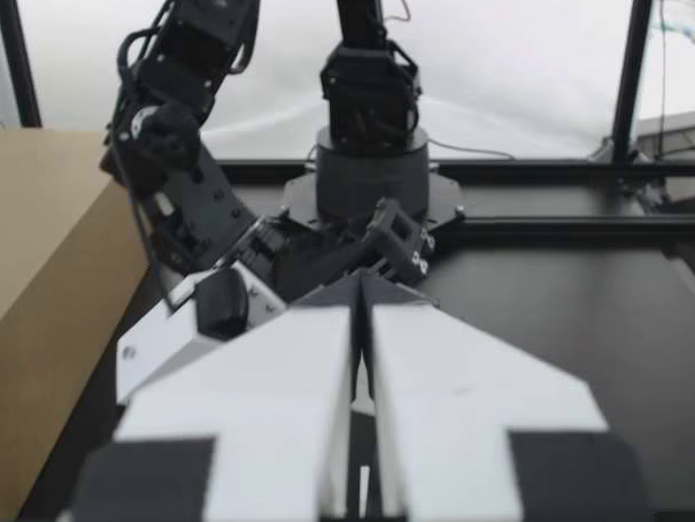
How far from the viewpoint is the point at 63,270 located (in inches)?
21.00

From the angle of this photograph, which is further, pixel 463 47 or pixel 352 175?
pixel 463 47

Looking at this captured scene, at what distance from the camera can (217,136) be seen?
1.034 meters

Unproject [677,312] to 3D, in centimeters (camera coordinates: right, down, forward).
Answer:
(29.6, 4.6, 65.0)

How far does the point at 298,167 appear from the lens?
936 mm

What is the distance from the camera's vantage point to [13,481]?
1.518 ft

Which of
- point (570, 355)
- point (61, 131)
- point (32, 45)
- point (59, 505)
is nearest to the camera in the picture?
point (59, 505)

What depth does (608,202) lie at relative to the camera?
843 mm

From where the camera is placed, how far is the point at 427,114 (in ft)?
3.293

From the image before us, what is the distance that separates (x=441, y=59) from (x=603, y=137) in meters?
0.237

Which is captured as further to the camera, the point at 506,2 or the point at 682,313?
the point at 506,2

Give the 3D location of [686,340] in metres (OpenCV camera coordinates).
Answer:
(0.288, 0.068, 0.614)

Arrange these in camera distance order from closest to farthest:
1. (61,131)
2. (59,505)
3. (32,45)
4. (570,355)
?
(59,505), (570,355), (61,131), (32,45)

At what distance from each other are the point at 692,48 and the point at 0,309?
1344 millimetres

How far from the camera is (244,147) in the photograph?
103.1cm

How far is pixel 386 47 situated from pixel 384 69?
0.020 meters

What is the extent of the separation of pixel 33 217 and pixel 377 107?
313 millimetres

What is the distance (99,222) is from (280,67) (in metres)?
0.467

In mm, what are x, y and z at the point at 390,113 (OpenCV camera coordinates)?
(40, -140, 690)

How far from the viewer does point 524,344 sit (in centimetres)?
61.4

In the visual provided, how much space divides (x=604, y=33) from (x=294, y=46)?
1.303 ft

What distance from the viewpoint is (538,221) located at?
2.534ft

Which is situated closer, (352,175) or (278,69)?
(352,175)
